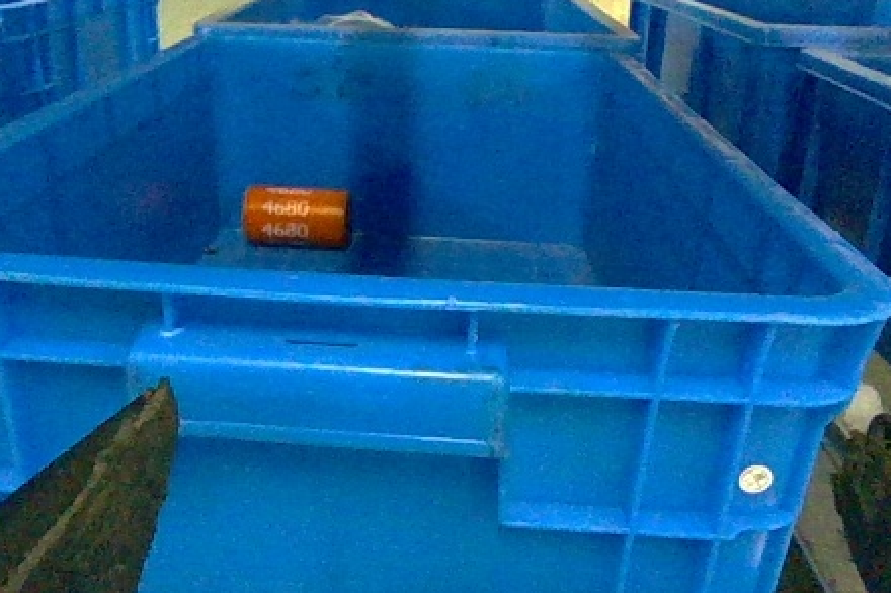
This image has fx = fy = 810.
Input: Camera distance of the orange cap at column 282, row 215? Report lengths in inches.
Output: 23.6 in
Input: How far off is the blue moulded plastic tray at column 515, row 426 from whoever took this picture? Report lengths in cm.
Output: 23.2 cm
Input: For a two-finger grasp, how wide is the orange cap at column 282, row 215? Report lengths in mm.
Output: 42 mm
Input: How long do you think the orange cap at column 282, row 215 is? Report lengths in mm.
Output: 78 mm
